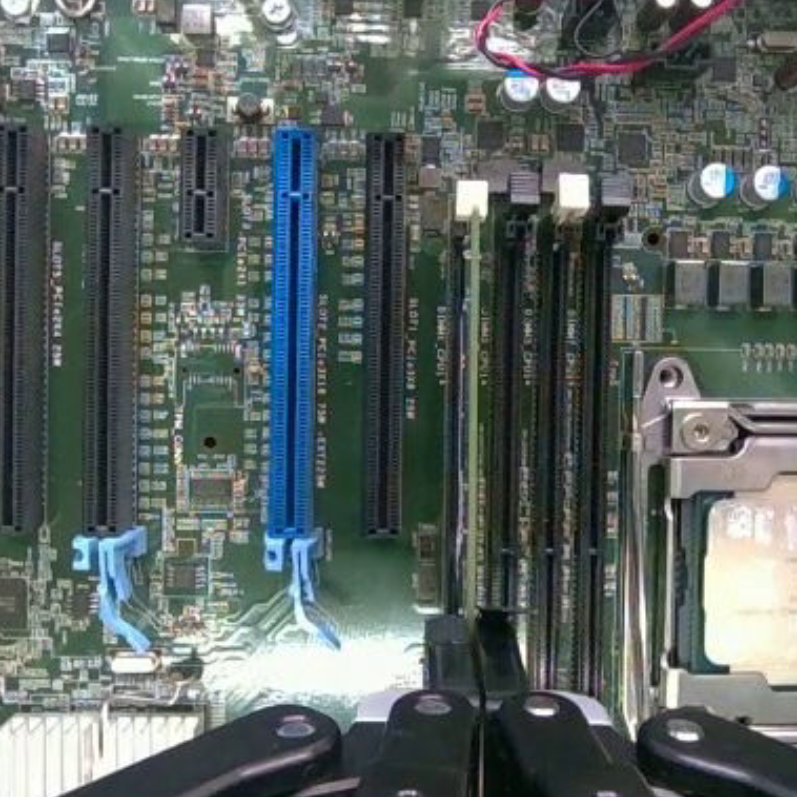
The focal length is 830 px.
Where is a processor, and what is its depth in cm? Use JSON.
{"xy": [793, 583], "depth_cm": 19.2}
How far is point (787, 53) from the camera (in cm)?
19.6
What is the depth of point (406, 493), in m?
0.193
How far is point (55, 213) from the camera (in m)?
0.188
